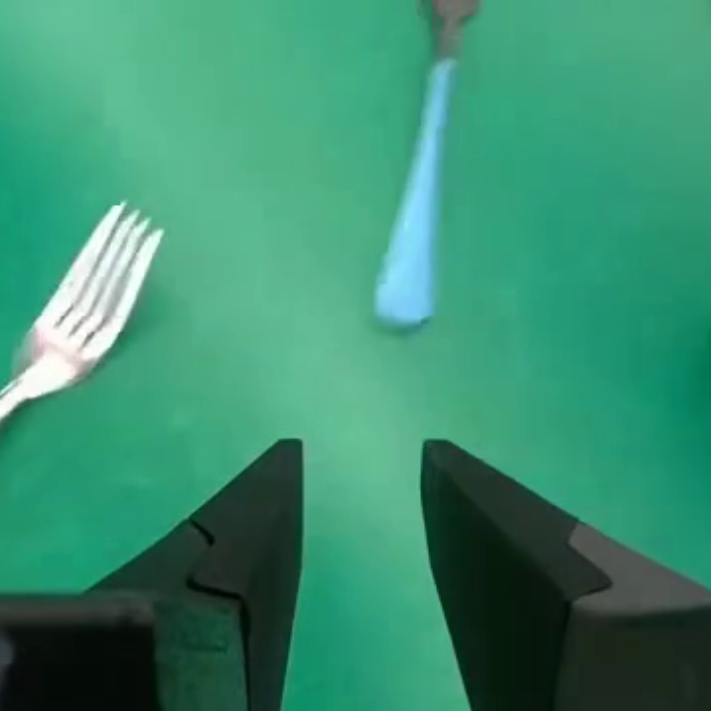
If you walked around to the far side and faced the camera, would the fork at (85, 313) be on your left or right relative to the pale blue handle at (405, 283)?
[A] left
[B] right
[B] right
Select true or false: the pale blue handle at (405, 283) is to the left of the fork at (85, 313).
[A] true
[B] false
[B] false
